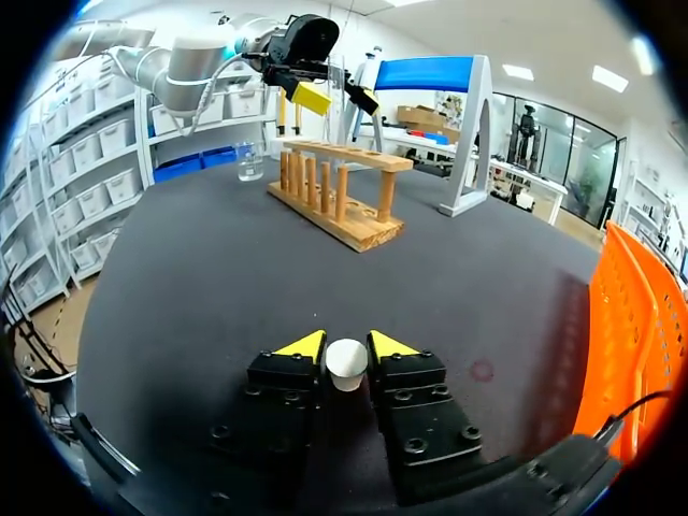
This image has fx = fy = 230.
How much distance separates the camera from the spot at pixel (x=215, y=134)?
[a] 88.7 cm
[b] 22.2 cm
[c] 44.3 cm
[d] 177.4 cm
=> d
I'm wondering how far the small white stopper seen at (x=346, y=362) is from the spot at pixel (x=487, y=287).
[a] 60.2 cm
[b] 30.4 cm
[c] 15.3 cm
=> c
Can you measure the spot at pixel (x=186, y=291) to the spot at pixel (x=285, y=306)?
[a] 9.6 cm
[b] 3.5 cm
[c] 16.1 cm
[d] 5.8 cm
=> a
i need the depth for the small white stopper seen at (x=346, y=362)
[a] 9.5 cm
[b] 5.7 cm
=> a
